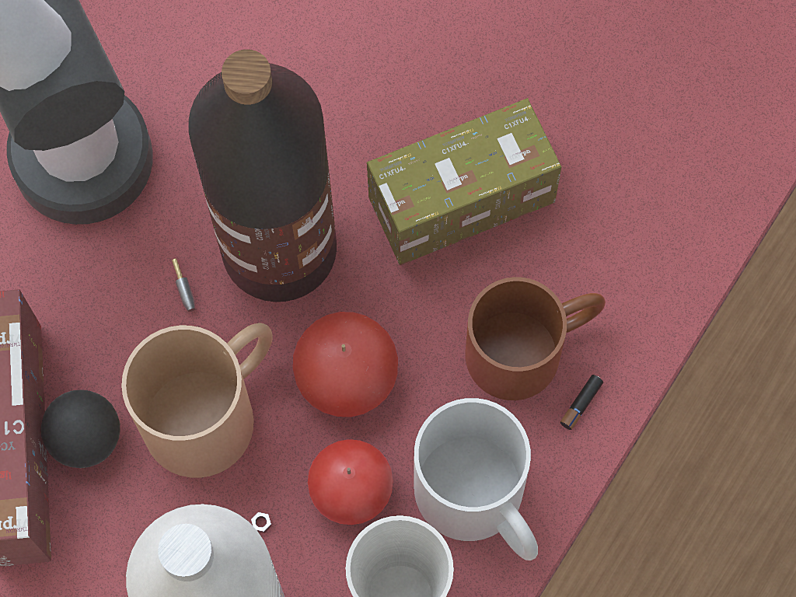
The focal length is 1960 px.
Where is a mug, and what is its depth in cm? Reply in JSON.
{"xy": [193, 396], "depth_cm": 145.0}
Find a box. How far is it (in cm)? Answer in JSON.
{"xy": [463, 181], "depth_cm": 143.0}
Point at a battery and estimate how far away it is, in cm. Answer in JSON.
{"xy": [581, 402], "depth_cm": 144.0}
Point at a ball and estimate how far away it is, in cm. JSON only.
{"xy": [80, 428], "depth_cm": 139.0}
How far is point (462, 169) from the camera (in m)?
1.43
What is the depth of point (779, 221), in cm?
225.9
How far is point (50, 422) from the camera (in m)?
1.40
